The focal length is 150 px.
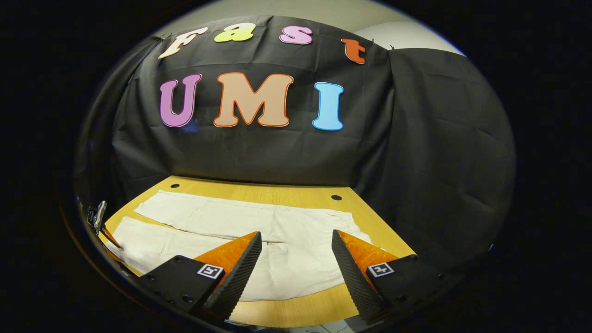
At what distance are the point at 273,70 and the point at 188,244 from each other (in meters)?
0.804

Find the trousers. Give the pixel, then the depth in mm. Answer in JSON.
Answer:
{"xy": [282, 250], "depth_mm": 328}

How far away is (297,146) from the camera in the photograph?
694 mm

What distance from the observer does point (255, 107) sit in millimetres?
576

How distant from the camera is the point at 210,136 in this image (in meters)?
0.586

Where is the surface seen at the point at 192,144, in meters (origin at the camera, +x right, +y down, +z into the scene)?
(-0.505, -0.140, 0.578)

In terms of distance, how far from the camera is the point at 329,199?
2.188 feet

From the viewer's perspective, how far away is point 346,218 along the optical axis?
19.72 inches

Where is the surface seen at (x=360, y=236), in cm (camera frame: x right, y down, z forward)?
(20.0, 23.5, 39.3)

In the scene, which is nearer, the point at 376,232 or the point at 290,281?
the point at 290,281

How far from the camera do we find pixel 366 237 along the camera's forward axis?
1.240 ft

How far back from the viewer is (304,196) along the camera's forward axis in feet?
2.231

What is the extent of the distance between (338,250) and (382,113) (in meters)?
0.858

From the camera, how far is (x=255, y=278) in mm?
227

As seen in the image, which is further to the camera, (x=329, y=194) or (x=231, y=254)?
(x=329, y=194)

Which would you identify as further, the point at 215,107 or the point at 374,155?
the point at 374,155

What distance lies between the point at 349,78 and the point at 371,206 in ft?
2.894

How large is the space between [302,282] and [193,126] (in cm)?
77.6
